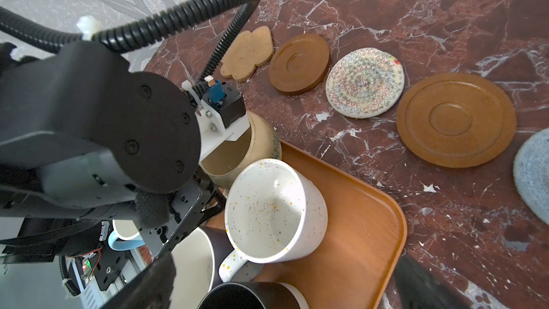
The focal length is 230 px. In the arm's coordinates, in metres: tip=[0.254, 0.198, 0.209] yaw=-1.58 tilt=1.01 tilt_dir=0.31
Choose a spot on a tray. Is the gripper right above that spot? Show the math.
Tray: at (352, 246)
Spot straight below the gripper: (357, 260)
Gap right in the picture ≈ -0.004 m
Gap up in the picture ≈ 0.012 m
Picture right, in the arm's axes = (cos(yaw), sin(yaw)) = (cos(-1.58), sin(-1.58)) = (-0.009, -1.000)
Picture up, in the arm's axes = (-sin(yaw), cos(yaw)) = (1.000, -0.009)
Move = gap right × picture right + gap up × picture up = -0.004 × (-0.009, -1.000) + 0.012 × (1.000, -0.009) = (0.012, 0.004) m
New position = tip + move = (0.254, 0.198) + (0.012, 0.004) = (0.266, 0.202) m
Distance to move = √(0.012² + 0.004²) = 0.013 m
Lined up (within 0.02 m)? 0.013 < 0.02, so yes
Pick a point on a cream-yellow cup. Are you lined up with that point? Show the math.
Cream-yellow cup: at (256, 139)
Spot straight below the gripper: (357, 260)
Gap right in the picture ≈ -0.076 m
Gap up in the picture ≈ 0.111 m
Picture right, in the arm's axes = (cos(yaw), sin(yaw)) = (cos(-1.58), sin(-1.58)) = (-0.009, -1.000)
Picture up, in the arm's axes = (-sin(yaw), cos(yaw)) = (1.000, -0.009)
Move = gap right × picture right + gap up × picture up = -0.076 × (-0.009, -1.000) + 0.111 × (1.000, -0.009) = (0.112, 0.075) m
New position = tip + move = (0.254, 0.198) + (0.112, 0.075) = (0.366, 0.273) m
Distance to move = √(0.112² + 0.075²) = 0.135 m
Lined up (within 0.02 m)? 0.135 ≥ 0.02, so no
